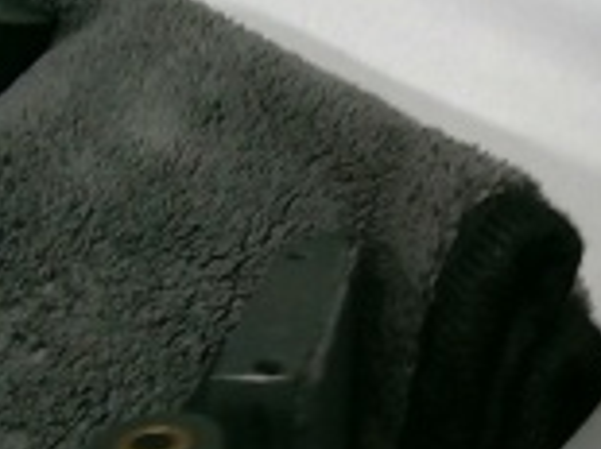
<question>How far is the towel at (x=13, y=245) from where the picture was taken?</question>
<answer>Approximately 4.6 inches.</answer>
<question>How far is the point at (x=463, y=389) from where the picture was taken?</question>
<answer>Approximately 3.5 inches.</answer>
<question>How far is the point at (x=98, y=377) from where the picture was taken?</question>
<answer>Approximately 3.9 inches.</answer>
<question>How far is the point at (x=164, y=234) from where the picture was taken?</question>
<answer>Approximately 4.2 inches.</answer>
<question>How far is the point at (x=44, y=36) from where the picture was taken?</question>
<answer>Approximately 6.4 inches.</answer>
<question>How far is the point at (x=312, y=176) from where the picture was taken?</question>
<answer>Approximately 3.9 inches.</answer>
